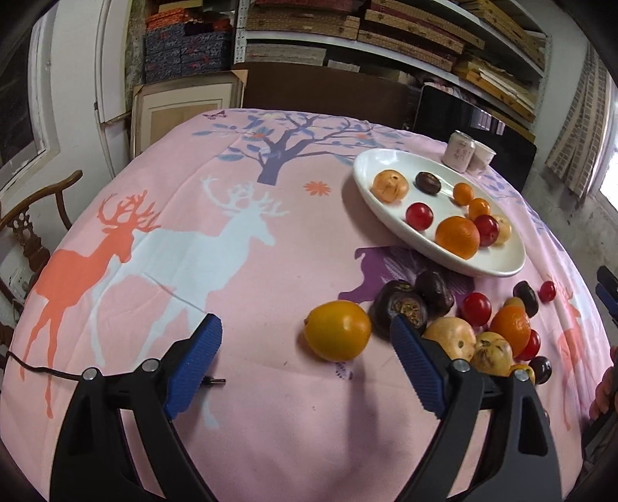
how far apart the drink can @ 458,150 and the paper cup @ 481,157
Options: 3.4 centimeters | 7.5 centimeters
7.5 centimeters
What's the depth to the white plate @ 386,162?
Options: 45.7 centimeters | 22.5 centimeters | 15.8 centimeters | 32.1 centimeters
32.1 centimeters
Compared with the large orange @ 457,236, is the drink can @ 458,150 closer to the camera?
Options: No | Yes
No
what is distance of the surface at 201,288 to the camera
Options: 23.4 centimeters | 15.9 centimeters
15.9 centimeters
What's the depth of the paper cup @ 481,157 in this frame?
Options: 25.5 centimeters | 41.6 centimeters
41.6 centimeters
